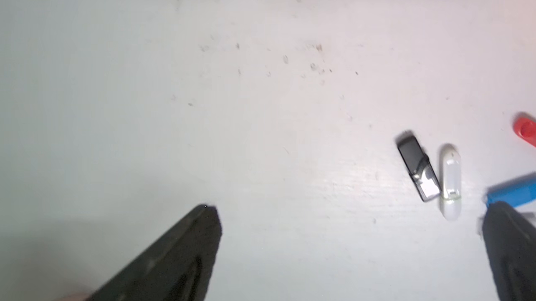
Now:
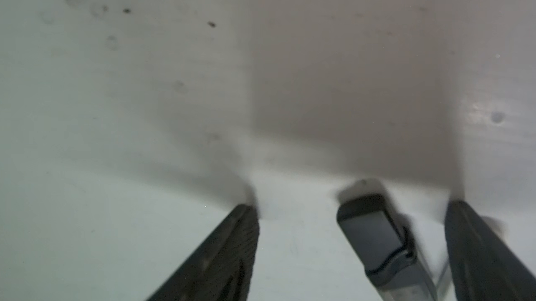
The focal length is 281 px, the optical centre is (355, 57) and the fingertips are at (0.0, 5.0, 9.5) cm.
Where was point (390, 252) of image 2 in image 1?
[418, 162]
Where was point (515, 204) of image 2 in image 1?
[460, 137]
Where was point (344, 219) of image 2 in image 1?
[400, 146]
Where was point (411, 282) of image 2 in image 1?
[428, 178]
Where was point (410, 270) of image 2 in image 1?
[427, 172]
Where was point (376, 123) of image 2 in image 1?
[410, 105]
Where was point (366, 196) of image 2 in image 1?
[408, 137]
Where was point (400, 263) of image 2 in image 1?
[425, 167]
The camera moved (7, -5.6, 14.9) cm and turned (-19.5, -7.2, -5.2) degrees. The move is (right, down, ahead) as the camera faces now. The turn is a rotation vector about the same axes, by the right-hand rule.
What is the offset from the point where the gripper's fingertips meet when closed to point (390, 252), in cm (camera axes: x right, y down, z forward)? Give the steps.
In image 1: (418, 162)
Lens distortion: small
With the camera's turn undone = (418, 162) rotated by (19.5, 7.2, 5.2) degrees = (446, 70)
Disparity in y = 70 - 252 = -182 px
Pixels from centre = 70 - 57 = 13 px
Depth = (focal length * move down - pixels from centre * move ahead) / disparity = (281 * (-5.6) - 13 * 14.9) / (-182) = (-1573.6 - 193.7) / (-182) = -1767.3 / (-182) = 9.7 cm
Right of the camera ≈ 1.2 cm
Down from the camera ≈ 6.3 cm
Offset = (right, down, depth) - fingertips = (1.2, 6.3, 9.7) - (0.0, 5.0, 9.5) = (1.2, 1.3, 0.2) cm
Between the fingers? maybe
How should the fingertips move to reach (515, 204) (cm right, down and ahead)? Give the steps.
In image 1: (460, 137)
Lens distortion: small
With the camera's turn undone = (460, 137) rotated by (19.5, 7.2, 5.2) degrees = (493, 52)
Disparity in y = 52 - 204 = -152 px
Pixels from centre = 52 - 57 = -5 px
Depth = (focal length * move down - pixels from centre * move ahead) / disparity = (281 * (-5.6) - (-5) * 14.9) / (-152) = (-1573.6 - (-74.5)) / (-152) = -1499.1 / (-152) = 9.9 cm
Right of the camera ≈ 5.6 cm
Down from the camera ≈ 4.8 cm
Offset = (right, down, depth) - fingertips = (5.6, 4.8, 9.9) - (0.0, 5.0, 9.5) = (5.6, -0.2, 0.4) cm
Between the fingers? no
